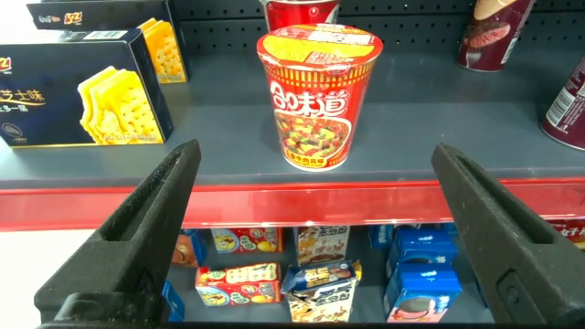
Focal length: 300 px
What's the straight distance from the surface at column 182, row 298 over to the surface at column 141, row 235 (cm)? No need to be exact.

approx 54 centimeters

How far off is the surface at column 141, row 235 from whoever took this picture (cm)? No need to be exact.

It's roughly 8 centimeters from the lens.

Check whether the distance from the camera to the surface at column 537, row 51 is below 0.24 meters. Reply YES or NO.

NO.

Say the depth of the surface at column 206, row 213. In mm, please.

I'd estimate 252 millimeters.

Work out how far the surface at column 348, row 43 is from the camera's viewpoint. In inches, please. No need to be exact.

I'd say 8 inches.

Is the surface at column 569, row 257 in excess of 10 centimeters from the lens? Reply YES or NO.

NO.

